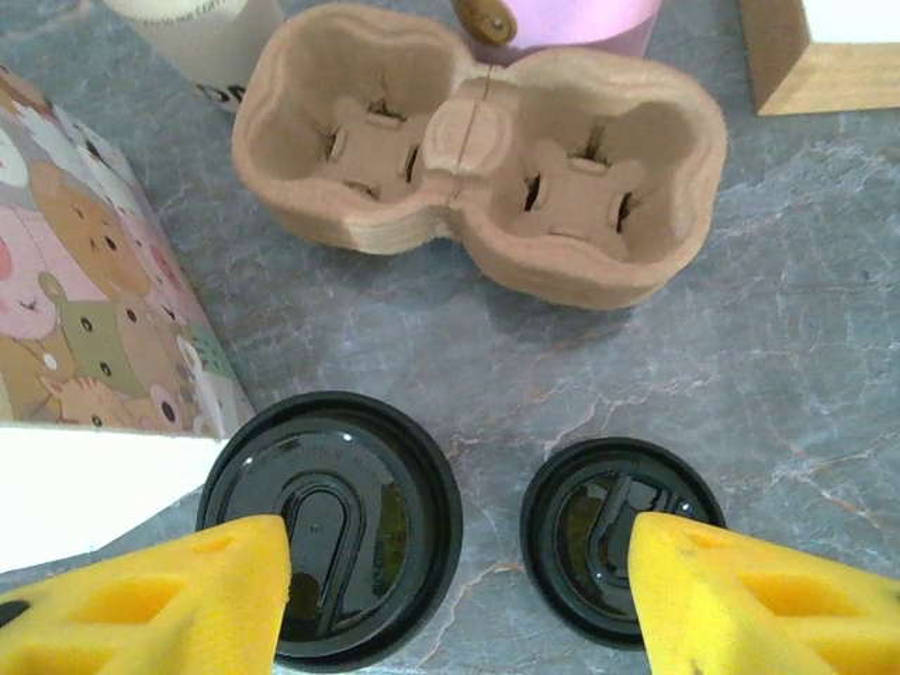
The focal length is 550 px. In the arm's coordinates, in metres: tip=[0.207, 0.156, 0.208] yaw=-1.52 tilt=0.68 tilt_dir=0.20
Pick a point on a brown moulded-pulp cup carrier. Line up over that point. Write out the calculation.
Brown moulded-pulp cup carrier: at (570, 162)
Going straight down, the gripper lands at: (502, 482)
Error right in the picture: about 0.038 m
Error up in the picture: about 0.156 m
Picture right, in the arm's axes = (cos(yaw), sin(yaw)) = (cos(-1.52), sin(-1.52)) = (0.051, -0.999)
Picture up, in the arm's axes = (-sin(yaw), cos(yaw)) = (0.999, 0.051)
Move = error right * picture right + error up * picture up = 0.038 * (0.051, -0.999) + 0.156 * (0.999, 0.051) = (0.158, -0.030) m
New position = tip + move = (0.207, 0.156) + (0.158, -0.030) = (0.365, 0.126) m
Length of the move = sqrt(0.158^2 + (-0.030)^2) = 0.161 m
Already lined up (within 0.02 m)? 0.161 >= 0.02, so no
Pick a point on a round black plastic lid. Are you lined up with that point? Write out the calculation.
Round black plastic lid: at (360, 485)
Going straight down, the gripper lands at: (502, 482)
Error right in the picture: about -0.040 m
Error up in the picture: about 0.004 m
Picture right, in the arm's axes = (cos(yaw), sin(yaw)) = (cos(-1.52), sin(-1.52)) = (0.051, -0.999)
Picture up, in the arm's axes = (-sin(yaw), cos(yaw)) = (0.999, 0.051)
Move = error right * picture right + error up * picture up = -0.040 * (0.051, -0.999) + 0.004 * (0.999, 0.051) = (0.002, 0.040) m
New position = tip + move = (0.207, 0.156) + (0.002, 0.040) = (0.209, 0.196) m
Length of the move = sqrt(0.002^2 + 0.040^2) = 0.040 m
Lined up (within 0.02 m)? 0.040 >= 0.02, so no
